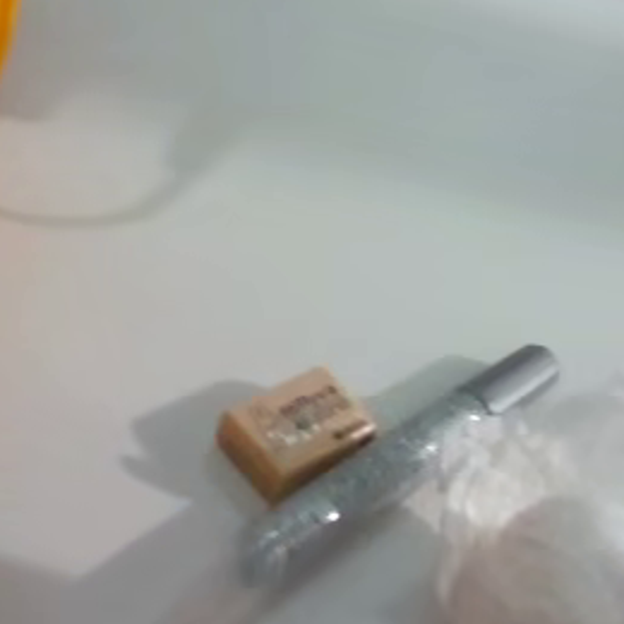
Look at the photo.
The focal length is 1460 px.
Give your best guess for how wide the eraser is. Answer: roughly 0.9 inches
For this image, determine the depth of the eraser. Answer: Its depth is about 13.5 inches.
